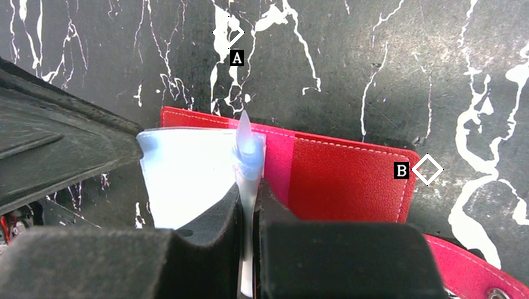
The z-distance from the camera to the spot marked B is 0.125 m.
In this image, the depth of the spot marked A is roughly 0.158 m.
